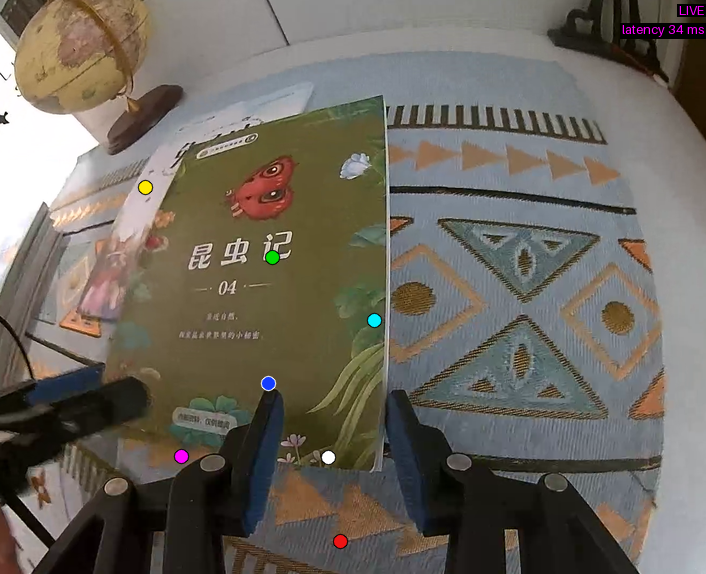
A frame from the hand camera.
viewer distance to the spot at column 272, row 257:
0.158 m.
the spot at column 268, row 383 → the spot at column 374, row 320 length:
0.051 m.
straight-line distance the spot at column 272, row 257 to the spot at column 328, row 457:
0.096 m.
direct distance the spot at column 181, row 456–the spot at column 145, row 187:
0.234 m.
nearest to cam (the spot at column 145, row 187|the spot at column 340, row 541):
The spot at column 340, row 541.
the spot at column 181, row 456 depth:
0.132 m.
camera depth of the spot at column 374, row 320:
0.133 m.
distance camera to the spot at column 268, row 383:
0.129 m.
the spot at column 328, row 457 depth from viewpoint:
0.111 m.
